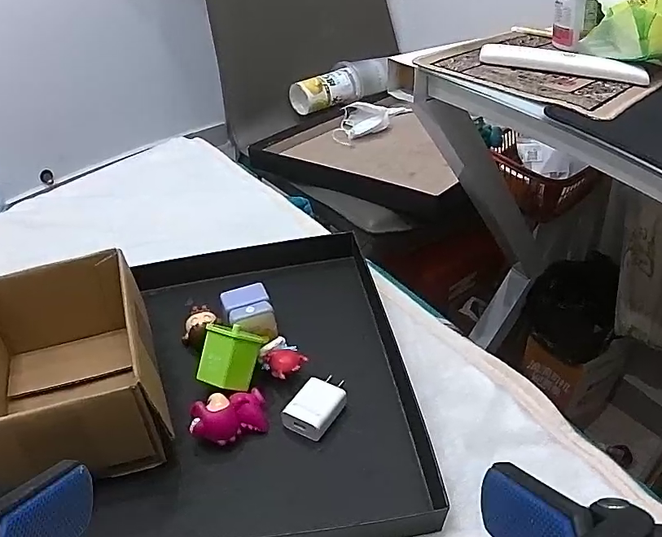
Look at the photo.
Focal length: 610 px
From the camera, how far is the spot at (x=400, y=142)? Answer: 94.7cm
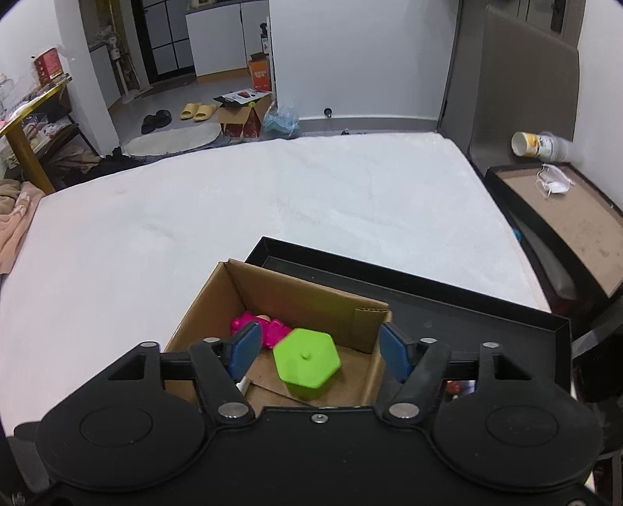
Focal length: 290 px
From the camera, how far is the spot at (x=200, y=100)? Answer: 174.0cm
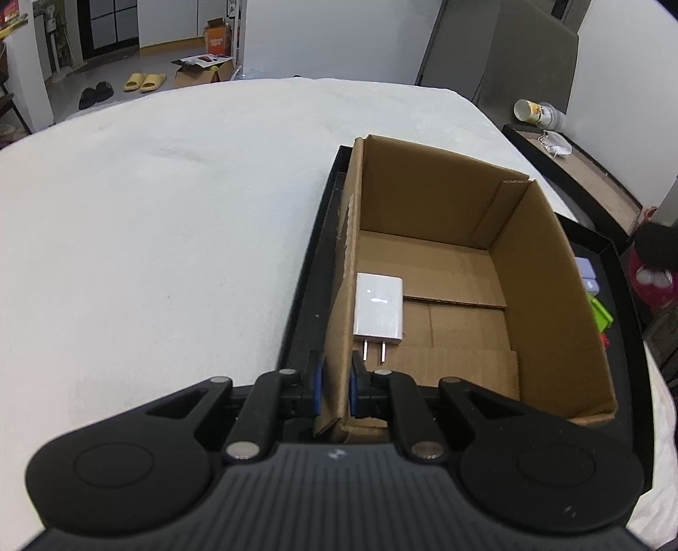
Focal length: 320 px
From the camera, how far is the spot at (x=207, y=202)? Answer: 27.3cm
